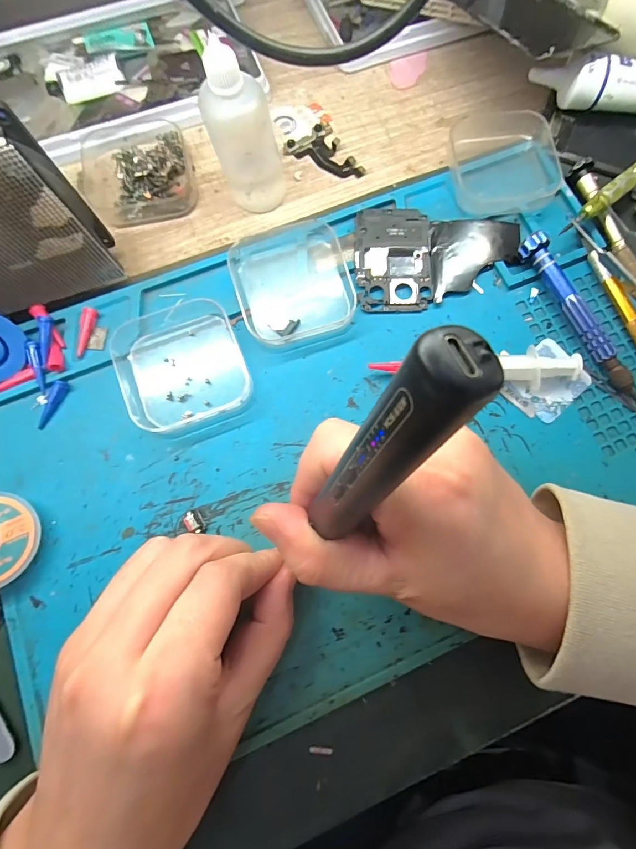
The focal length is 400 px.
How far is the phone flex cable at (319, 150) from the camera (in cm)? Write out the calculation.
Opposite edges: (287, 140), (365, 174)
True size ~ 5.6 cm
Apparent size = sqrt((365 - 287)**2 + (174 - 140)**2) = 85 px
Distance from the camera = focal length * true size / apparent size = 400 * 5.6 / 85 = 26.4 cm
